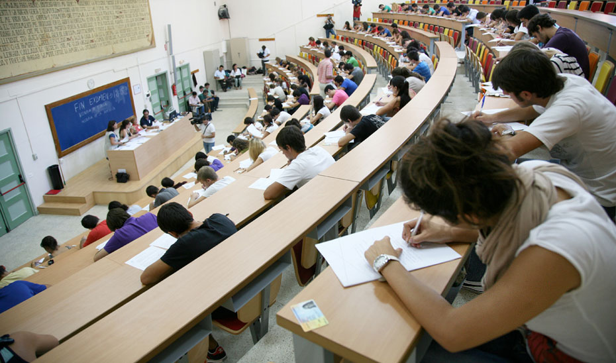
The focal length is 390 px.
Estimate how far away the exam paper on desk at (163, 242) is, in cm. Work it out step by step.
Endpoints: (150, 245), (177, 238)
Actual size ≈ 19.9 cm
Apparent size = √((177 - 150)² + (245 - 238)²) = 28 px
Distance = focal length × actual size / apparent size = 390 × 19.9 / 28 = 277.2 cm
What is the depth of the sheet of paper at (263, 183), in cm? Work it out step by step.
Endpoints: (248, 187), (273, 180)
Actual size ≈ 21.8 cm
Apparent size = √((273 - 248)² + (187 - 180)²) = 26 px
Distance = focal length × actual size / apparent size = 390 × 21.8 / 26 = 327.0 cm
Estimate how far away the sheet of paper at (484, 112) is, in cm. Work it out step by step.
Endpoints: (460, 112), (509, 108)
Actual size ≈ 36.7 cm
Apparent size = √((509 - 460)² + (112 - 108)²) = 49 px
Distance = focal length × actual size / apparent size = 390 × 36.7 / 49 = 292.1 cm
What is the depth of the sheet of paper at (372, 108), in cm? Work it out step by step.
Endpoints: (359, 111), (382, 106)
Actual size ≈ 30.9 cm
Apparent size = √((382 - 359)² + (111 - 106)²) = 24 px
Distance = focal length × actual size / apparent size = 390 × 30.9 / 24 = 502.1 cm
